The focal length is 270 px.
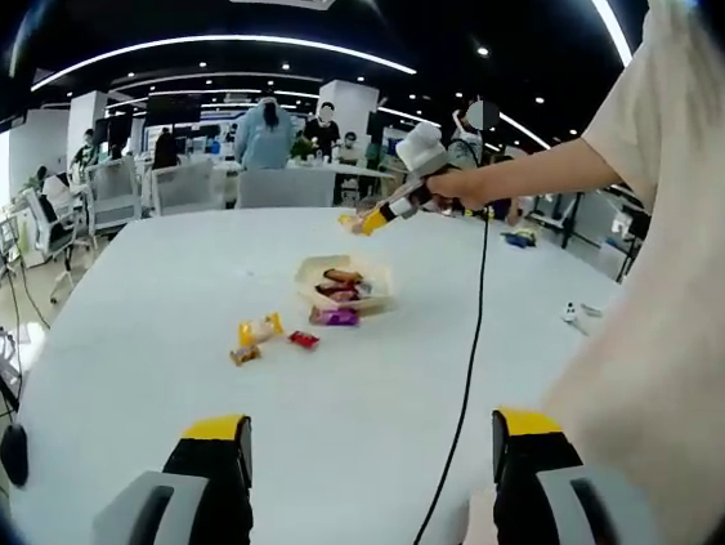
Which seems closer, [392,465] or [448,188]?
[392,465]

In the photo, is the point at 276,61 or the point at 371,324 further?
the point at 276,61

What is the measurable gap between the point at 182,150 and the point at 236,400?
288.9cm

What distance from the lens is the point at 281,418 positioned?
0.280m

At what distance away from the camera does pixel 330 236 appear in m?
0.866

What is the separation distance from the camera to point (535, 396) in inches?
13.80

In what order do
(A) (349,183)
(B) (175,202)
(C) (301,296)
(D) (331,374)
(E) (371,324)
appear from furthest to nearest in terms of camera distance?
(A) (349,183)
(B) (175,202)
(C) (301,296)
(E) (371,324)
(D) (331,374)

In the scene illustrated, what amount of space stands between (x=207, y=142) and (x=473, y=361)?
6824 mm

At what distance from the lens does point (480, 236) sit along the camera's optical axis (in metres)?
1.214

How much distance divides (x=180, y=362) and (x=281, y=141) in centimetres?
213.2

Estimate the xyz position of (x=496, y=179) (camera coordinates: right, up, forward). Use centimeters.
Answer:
(18.9, 13.4, 34.0)

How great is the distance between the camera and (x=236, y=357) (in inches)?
13.48

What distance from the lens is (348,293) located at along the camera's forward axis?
0.512 meters

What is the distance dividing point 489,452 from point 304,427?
0.232m

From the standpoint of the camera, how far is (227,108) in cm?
500.9

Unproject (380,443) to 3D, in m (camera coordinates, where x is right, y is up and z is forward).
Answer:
(0.020, -0.195, 0.269)

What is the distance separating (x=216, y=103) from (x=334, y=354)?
274.76 inches

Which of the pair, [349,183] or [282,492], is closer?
[282,492]

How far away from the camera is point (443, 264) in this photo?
0.793 m

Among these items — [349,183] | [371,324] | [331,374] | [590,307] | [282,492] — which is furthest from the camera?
[349,183]

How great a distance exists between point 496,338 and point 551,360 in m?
0.137

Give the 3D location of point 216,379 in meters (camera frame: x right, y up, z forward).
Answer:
(-0.196, -0.140, 0.308)

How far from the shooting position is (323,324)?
1.493ft
